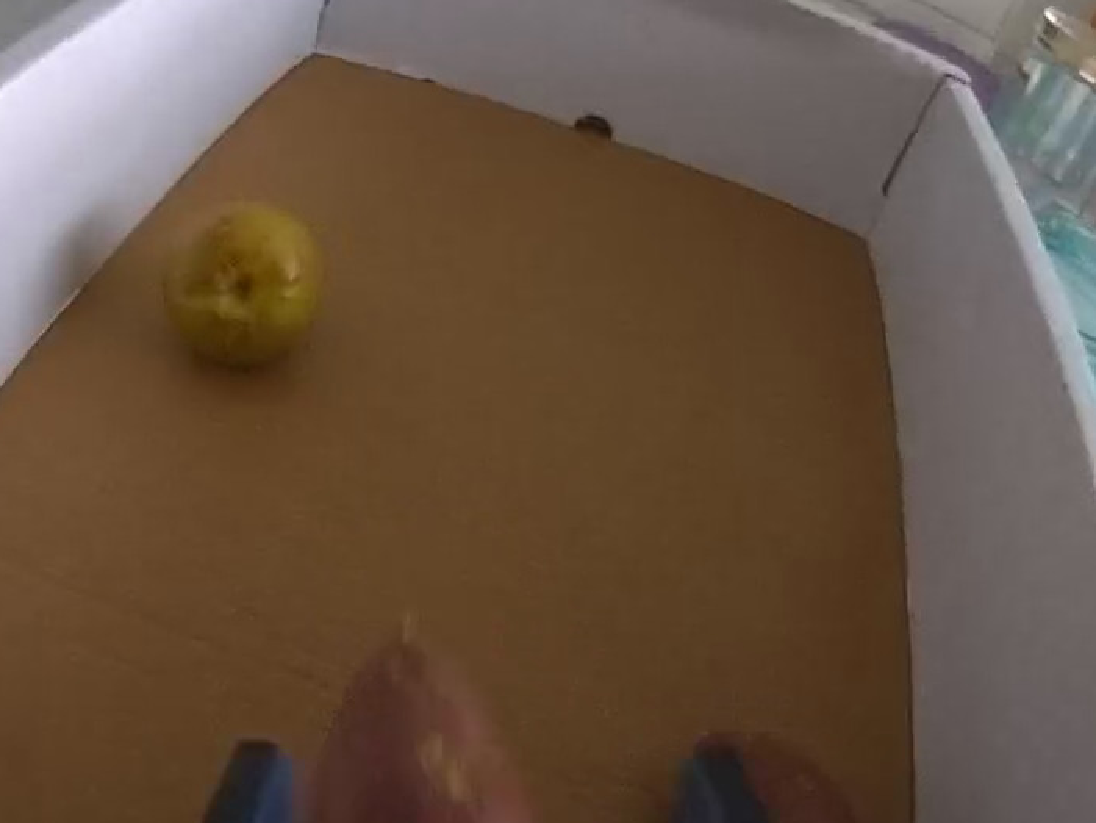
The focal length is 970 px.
[request] Which side of the image would the yellow-green fruit at pixel (244, 282) move toward on its way to the white-walled box at pixel (1010, 360), the left or the right?
[reply] right
[request] Is the yellow-green fruit at pixel (244, 282) narrow enough for the robot's fingers, which open to 4 in?
[reply] yes
